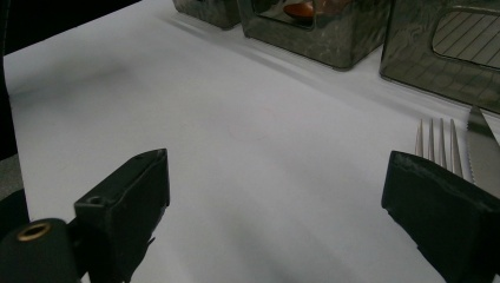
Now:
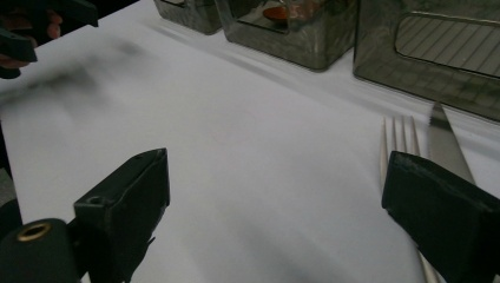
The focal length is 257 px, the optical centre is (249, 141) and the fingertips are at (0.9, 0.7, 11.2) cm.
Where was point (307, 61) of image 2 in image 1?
[330, 60]
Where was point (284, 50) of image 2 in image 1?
[307, 47]
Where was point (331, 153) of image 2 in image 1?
[357, 156]
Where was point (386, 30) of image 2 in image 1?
[420, 26]
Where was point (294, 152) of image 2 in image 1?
[315, 153]
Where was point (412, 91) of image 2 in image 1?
[445, 94]
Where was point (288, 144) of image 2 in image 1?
[309, 144]
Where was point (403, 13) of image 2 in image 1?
[445, 8]
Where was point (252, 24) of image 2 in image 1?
[275, 19]
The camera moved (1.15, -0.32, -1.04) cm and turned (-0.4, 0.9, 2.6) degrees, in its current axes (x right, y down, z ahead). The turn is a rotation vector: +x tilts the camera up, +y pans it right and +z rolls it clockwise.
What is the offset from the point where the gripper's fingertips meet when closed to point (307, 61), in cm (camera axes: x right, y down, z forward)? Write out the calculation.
Same point in image 1: (330, 60)
Lens distortion: small
With the camera's turn undone = (330, 60) rotated by (0.4, -0.9, -2.6) degrees = (322, 55)
Disparity in x = 322 - 307 = 15 px
Pixels from centre = 322 - 249 = 73 px
Depth = (focal length * move right - pixels from centre * move ahead) / disparity = (257 * 1.15 - 73 * (-1.04)) / 15 = (295.55 - (-75.92)) / 15 = 371.47 / 15 = 24.8 cm
Right of the camera = (x - centre x) * depth / focal length = (307 - 249) * 24.8 / 257 = 5.6 cm
Down from the camera = (y - centre y) * depth / focal length = (61 - 141) * 24.8 / 257 = -7.7 cm
From the fingertips = (right, down, depth) - fingertips = (5.6, -7.7, 24.8) - (0.9, 0.7, 11.2) = (4.7, -8.4, 13.6) cm
Between the fingers? no
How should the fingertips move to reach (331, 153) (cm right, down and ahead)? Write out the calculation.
Same point in image 1: (357, 156)
Lens distortion: small
With the camera's turn undone = (357, 156) rotated by (0.4, -0.9, -2.6) degrees = (353, 149)
Disparity in x = 353 - 331 = 22 px
Pixels from centre = 353 - 249 = 104 px
Depth = (focal length * move right - pixels from centre * move ahead) / disparity = (257 * 1.15 - 104 * (-1.04)) / 22 = (295.55 - (-108.16)) / 22 = 403.71 / 22 = 18.4 cm
Right of the camera = (x - centre x) * depth / focal length = (331 - 249) * 18.4 / 257 = 5.9 cm
Down from the camera = (y - centre y) * depth / focal length = (153 - 141) * 18.4 / 257 = 0.9 cm
From the fingertips = (right, down, depth) - fingertips = (5.9, 0.9, 18.4) - (0.9, 0.7, 11.2) = (5.0, 0.2, 7.2) cm
Between the fingers? no
